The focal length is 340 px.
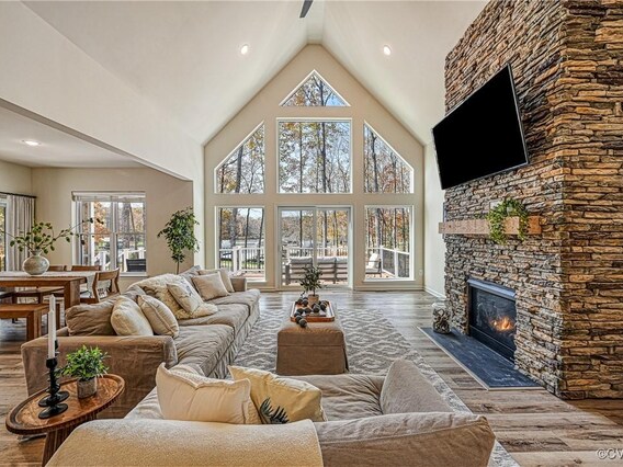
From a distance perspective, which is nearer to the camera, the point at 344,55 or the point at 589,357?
the point at 589,357

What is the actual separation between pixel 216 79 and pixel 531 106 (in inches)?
172

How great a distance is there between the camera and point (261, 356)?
12.3 feet

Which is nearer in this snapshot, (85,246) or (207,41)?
(207,41)

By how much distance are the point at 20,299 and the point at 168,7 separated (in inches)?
219

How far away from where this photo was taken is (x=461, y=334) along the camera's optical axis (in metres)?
4.47

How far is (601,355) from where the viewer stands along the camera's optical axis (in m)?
2.84

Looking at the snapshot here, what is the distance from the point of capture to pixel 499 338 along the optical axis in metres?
3.84

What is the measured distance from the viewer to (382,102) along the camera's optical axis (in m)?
7.50

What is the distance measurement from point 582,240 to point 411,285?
4.97 m

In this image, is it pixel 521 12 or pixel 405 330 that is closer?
pixel 521 12

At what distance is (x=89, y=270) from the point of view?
5516 millimetres

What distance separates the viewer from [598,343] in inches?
112

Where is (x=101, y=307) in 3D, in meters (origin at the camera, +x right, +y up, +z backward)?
(-1.70, -0.60, -2.75)

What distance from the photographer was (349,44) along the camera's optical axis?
6.34 meters

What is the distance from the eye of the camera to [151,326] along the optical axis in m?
2.96

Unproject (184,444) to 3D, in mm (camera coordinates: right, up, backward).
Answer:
(-376, -626, -1007)

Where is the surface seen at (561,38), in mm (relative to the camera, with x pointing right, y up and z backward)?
(2107, 1644, -2848)

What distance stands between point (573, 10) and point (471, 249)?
2.62 m

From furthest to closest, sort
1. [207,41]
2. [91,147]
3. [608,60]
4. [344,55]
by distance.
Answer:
1. [344,55]
2. [91,147]
3. [207,41]
4. [608,60]

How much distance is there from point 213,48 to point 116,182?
4.04 meters

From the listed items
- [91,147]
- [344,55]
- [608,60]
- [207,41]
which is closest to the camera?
[608,60]

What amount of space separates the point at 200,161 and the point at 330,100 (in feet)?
10.6
